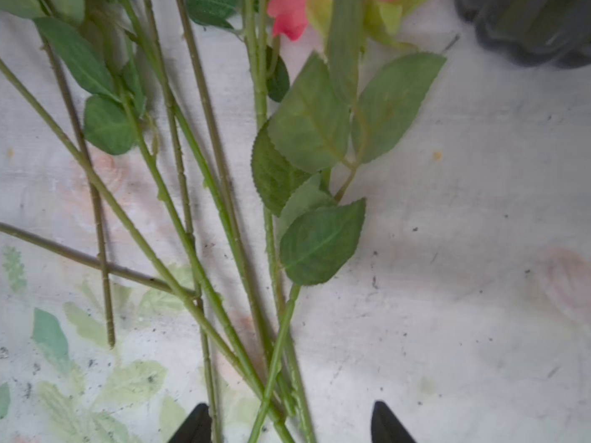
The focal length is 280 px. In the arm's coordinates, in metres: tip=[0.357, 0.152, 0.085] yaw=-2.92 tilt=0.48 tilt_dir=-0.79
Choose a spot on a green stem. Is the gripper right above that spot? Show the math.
Green stem: at (57, 247)
Where the gripper would land: (324, 337)
Gap right in the image ≈ -0.205 m
Gap up in the image ≈ 0.047 m
Image right, in the arm's axes = (cos(yaw), sin(yaw)) = (cos(-2.92), sin(-2.92)) = (-0.976, -0.220)
Image up, in the arm's axes = (-sin(yaw), cos(yaw)) = (0.220, -0.976)
Move = gap right · image right + gap up · image up = -0.205 · (-0.976, -0.220) + 0.047 · (0.220, -0.976) = (0.210, -0.001) m
Target = tip + move = (0.357, 0.152) + (0.210, -0.001) = (0.567, 0.151) m
Distance to move = √(0.210² + (-0.001)²) = 0.210 m
Lined up (within 0.02 m)? 0.210 ≥ 0.02, so no
